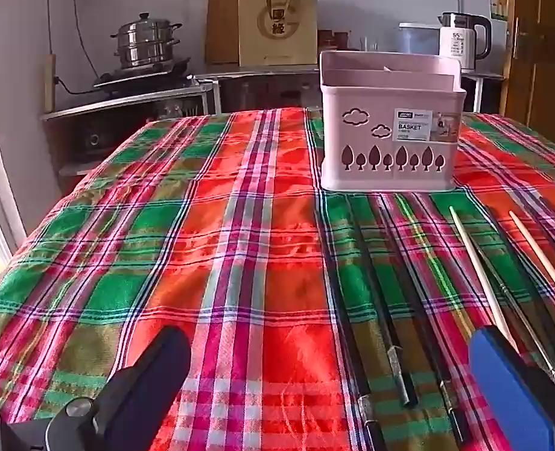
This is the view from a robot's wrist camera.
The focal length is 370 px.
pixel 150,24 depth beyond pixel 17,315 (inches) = 40.1
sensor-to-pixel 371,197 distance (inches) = 14.2
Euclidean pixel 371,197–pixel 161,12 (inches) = 63.9
